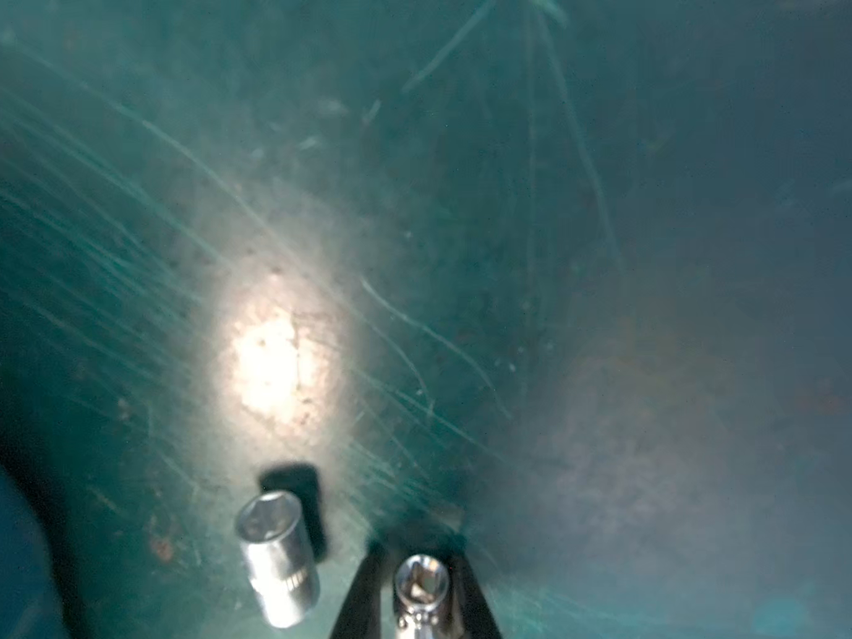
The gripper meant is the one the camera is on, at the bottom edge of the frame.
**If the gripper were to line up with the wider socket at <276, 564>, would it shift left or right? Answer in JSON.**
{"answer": "left"}

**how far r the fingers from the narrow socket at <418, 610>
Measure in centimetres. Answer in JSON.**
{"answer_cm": 1.3}

